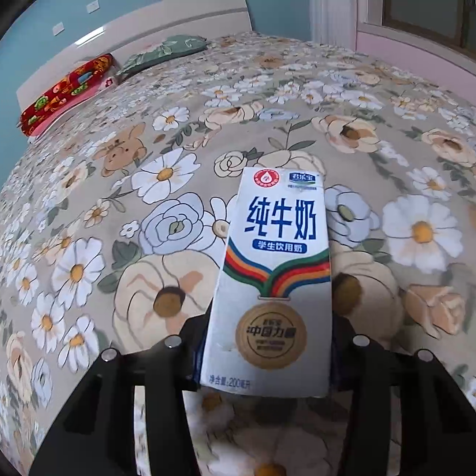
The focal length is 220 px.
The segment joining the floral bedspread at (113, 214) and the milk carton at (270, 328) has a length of 19.9cm.
